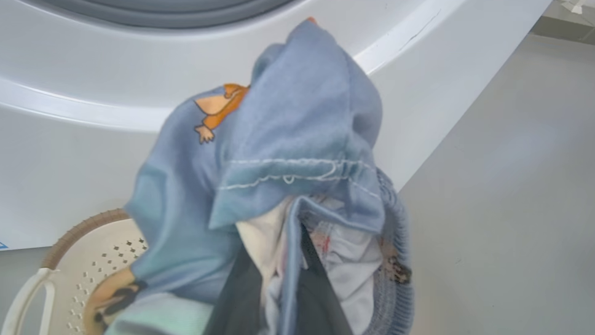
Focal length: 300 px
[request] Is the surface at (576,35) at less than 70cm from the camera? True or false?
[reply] False.
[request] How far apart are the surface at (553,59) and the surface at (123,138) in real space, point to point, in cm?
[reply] 121.5cm or so.
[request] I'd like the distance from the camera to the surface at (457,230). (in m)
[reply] It's roughly 0.505m from the lens.
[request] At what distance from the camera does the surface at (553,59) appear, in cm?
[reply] The camera is 95.2cm from the surface at (553,59).
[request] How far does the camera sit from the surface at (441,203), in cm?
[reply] I'd say 53.2cm.
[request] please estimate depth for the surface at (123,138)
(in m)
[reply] The camera is 0.245m from the surface at (123,138).
